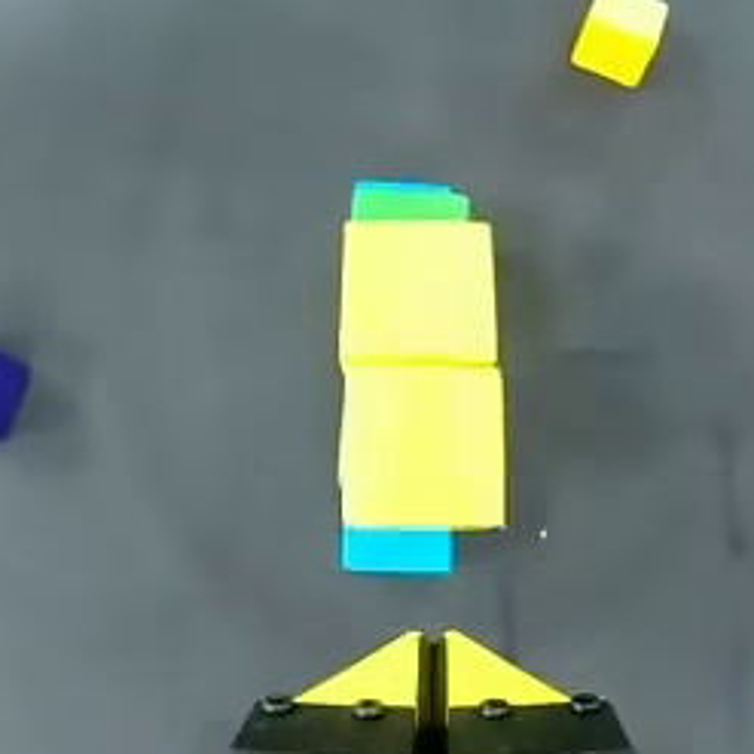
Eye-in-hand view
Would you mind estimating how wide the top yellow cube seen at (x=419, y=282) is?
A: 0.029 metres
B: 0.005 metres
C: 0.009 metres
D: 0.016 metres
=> A
